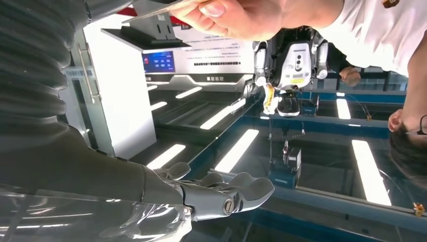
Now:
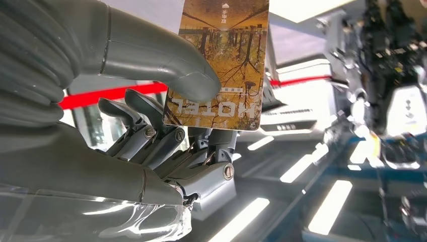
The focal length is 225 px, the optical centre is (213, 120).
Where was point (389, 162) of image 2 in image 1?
[279, 110]
